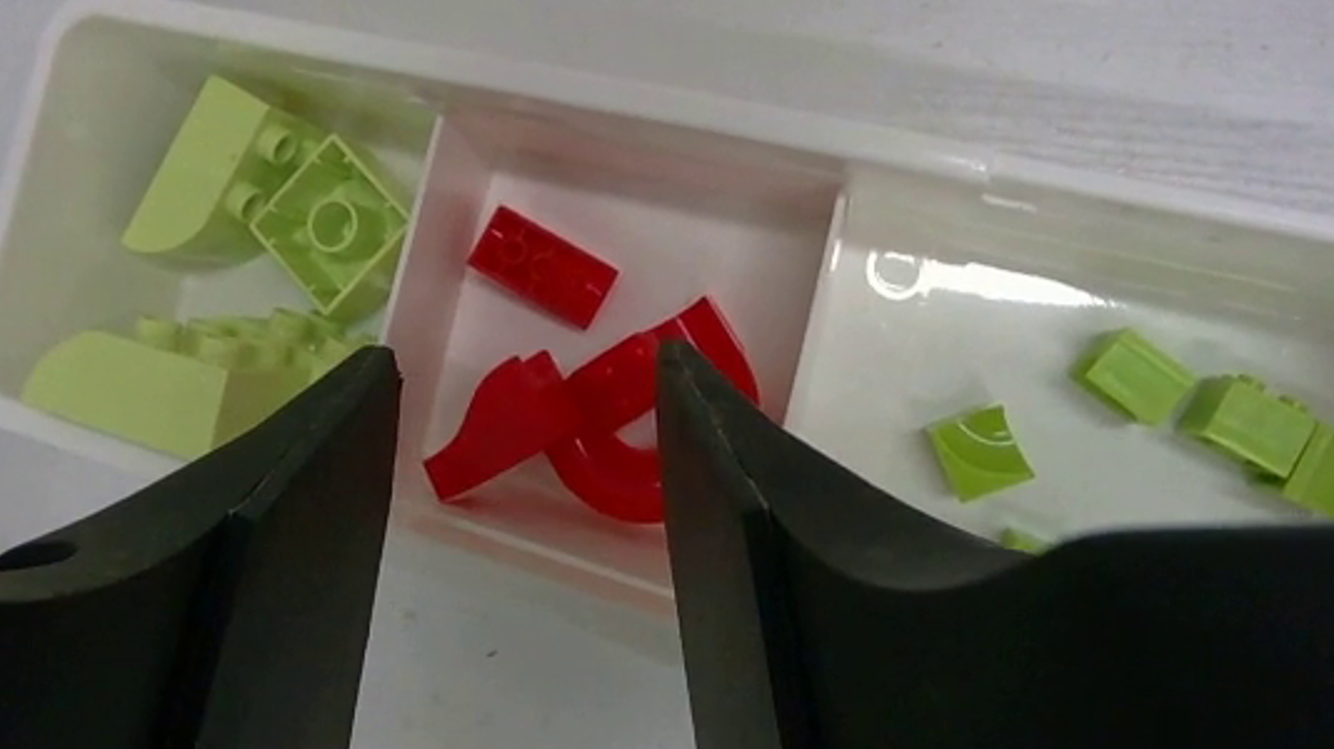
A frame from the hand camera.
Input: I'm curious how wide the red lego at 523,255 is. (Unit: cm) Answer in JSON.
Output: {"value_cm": 1.6}
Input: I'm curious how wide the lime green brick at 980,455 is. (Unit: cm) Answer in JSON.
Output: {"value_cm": 1.6}
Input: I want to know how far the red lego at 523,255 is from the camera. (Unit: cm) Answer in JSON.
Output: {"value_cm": 22.7}
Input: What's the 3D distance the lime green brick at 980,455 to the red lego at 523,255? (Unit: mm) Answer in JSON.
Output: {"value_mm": 108}
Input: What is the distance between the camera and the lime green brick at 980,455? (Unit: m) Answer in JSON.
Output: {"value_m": 0.208}
